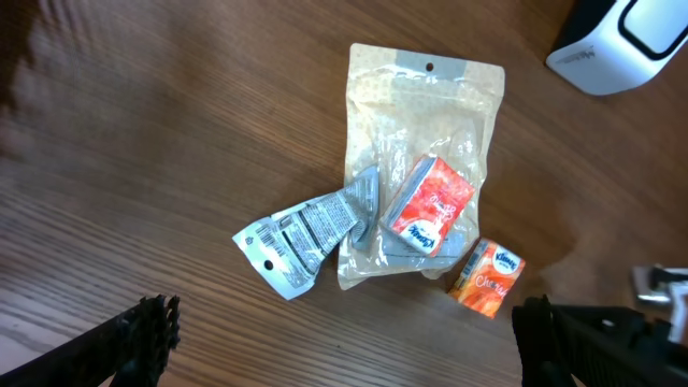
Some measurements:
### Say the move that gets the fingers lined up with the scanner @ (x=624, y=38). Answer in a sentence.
Getting the TCP in line with the scanner @ (x=624, y=38) takes 24.7 centimeters to the right and 6.2 centimeters up.

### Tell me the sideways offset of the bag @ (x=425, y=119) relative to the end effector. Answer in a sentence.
The lateral shift required before the jaws line up with the bag @ (x=425, y=119) is 7.2 centimeters to the right.

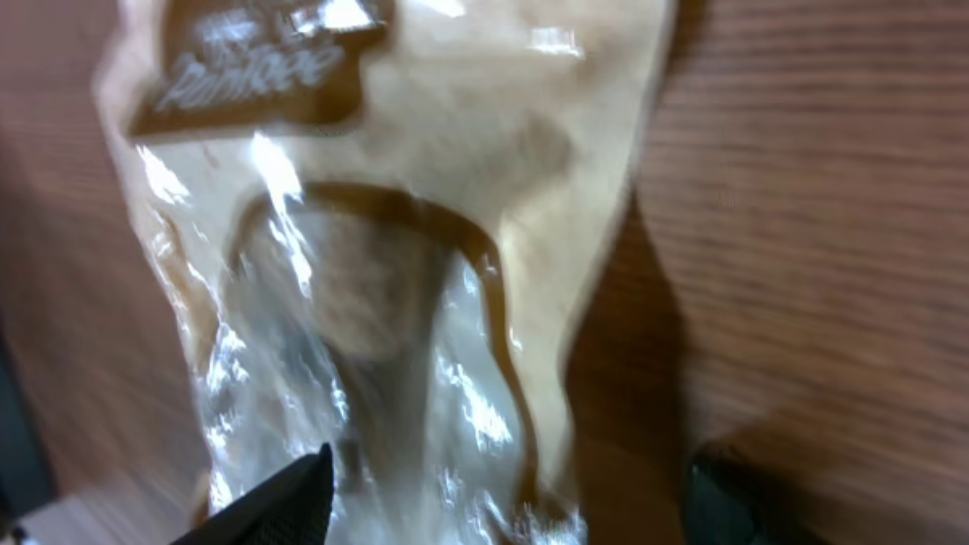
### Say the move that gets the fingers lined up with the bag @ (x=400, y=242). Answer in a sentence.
Getting the TCP in line with the bag @ (x=400, y=242) takes 1.9 centimeters to the left and 4.0 centimeters up.

